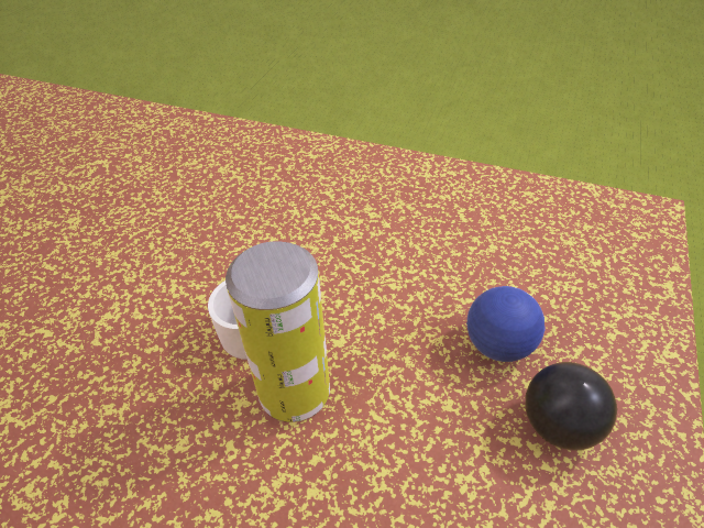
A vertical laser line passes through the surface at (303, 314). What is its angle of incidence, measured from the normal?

90°

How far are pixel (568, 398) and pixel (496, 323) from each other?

7.0 cm

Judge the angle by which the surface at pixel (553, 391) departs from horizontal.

37°

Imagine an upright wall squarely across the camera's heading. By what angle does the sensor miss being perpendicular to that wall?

44°

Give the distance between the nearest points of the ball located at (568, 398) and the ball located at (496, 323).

1.8 cm

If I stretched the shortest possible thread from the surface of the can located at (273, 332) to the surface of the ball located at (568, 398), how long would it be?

13.6 cm

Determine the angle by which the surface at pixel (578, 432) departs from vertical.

23°

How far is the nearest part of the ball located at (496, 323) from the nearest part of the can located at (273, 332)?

10.9 cm

